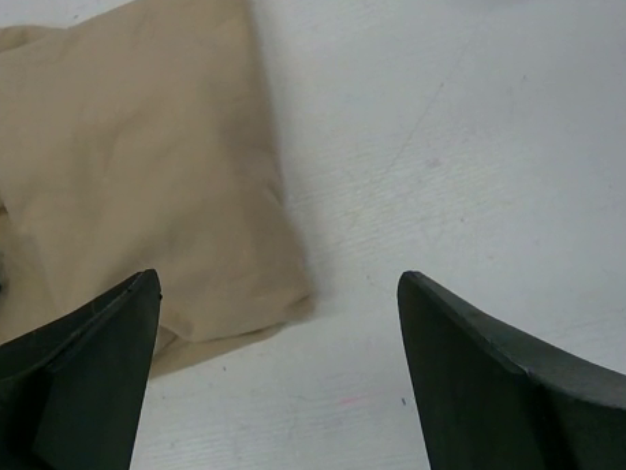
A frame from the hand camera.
**Question:** Report the depth value at the tan cloth near (x=125, y=126). Report lengths in mm. Format: JSON
**Answer:** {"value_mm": 315}

**Question:** Tell me whether the tan cloth near (x=125, y=126) sits left of the fingers. Format: JSON
**Answer:** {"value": true}

